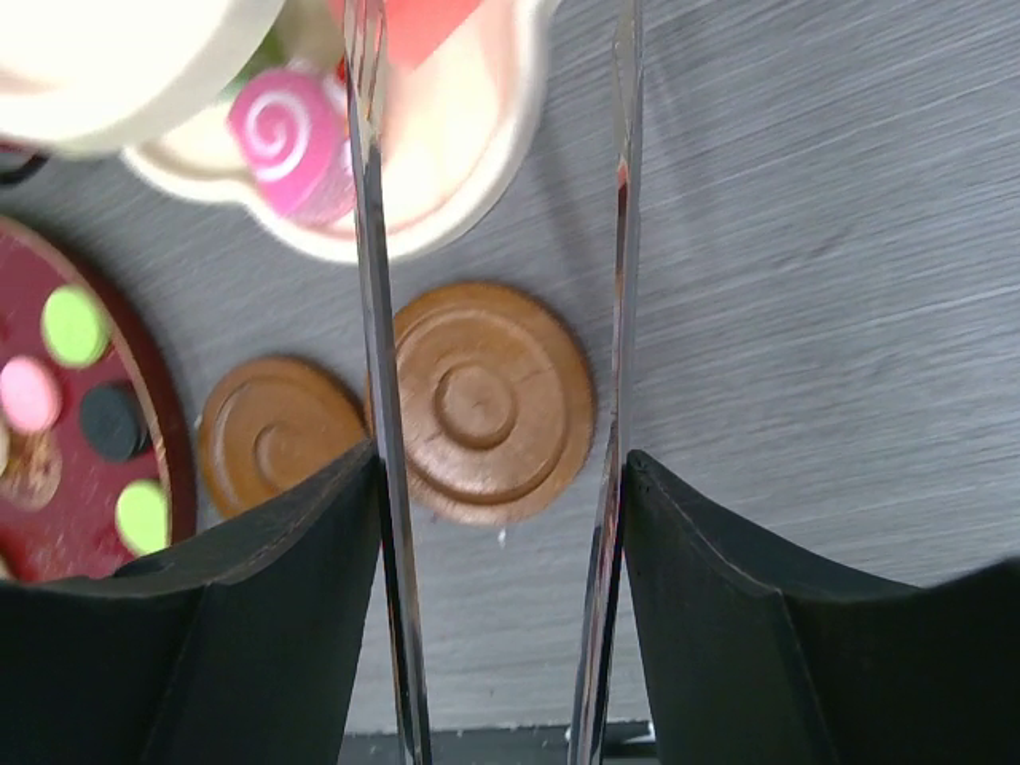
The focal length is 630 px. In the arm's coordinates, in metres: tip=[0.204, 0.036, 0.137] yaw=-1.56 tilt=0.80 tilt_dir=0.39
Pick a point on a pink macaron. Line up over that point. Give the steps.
Pink macaron: at (29, 391)
Where the gripper would land: (610, 385)
Error right in the image: about -0.350 m
Error up in the image: about -0.021 m
Image right, in the arm's axes = (cos(yaw), sin(yaw)) = (cos(-1.56), sin(-1.56)) = (0.011, -1.000)
Image up, in the arm's axes = (-sin(yaw), cos(yaw)) = (1.000, 0.011)
Move = error right * image right + error up * image up = -0.350 * (0.011, -1.000) + (-0.021) * (1.000, 0.011) = (-0.025, 0.350) m
Target = tip + move = (0.204, 0.036) + (-0.025, 0.350) = (0.179, 0.386) m
Distance to move = sqrt((-0.025)^2 + 0.350^2) = 0.351 m
Lined up to begin with (within 0.02 m)? 0.351 >= 0.02, so no
